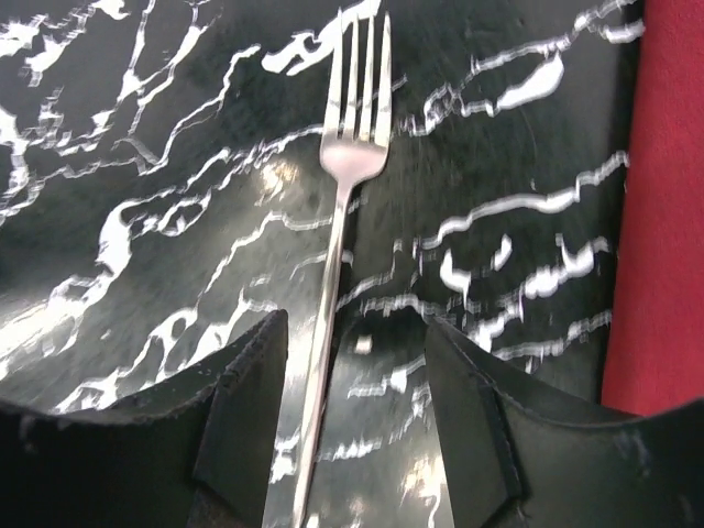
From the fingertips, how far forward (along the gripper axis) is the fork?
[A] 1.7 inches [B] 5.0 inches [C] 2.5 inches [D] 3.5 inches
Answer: C
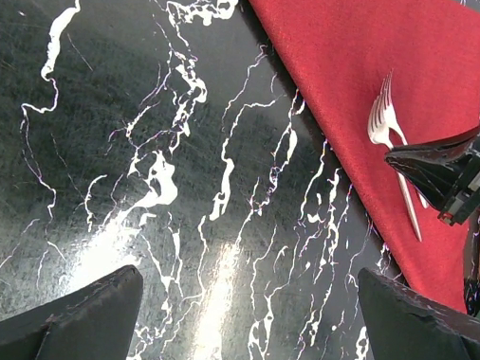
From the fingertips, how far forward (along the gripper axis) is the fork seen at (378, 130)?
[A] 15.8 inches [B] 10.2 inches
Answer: B
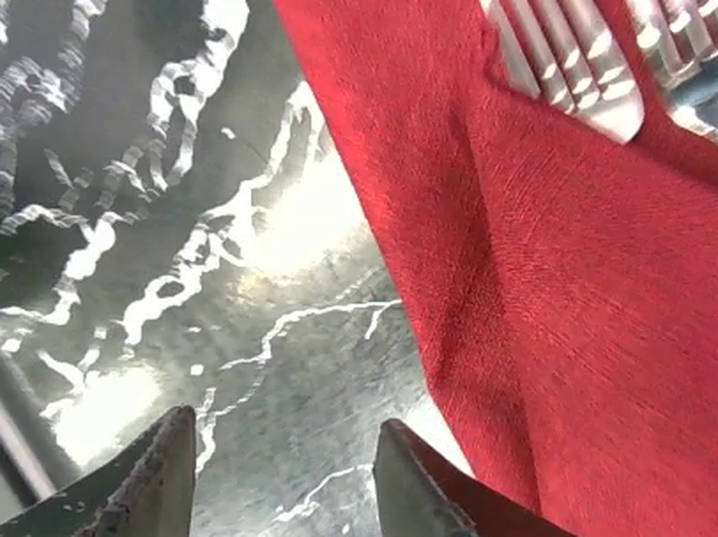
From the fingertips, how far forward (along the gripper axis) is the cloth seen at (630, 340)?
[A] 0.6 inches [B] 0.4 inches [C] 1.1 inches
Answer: C
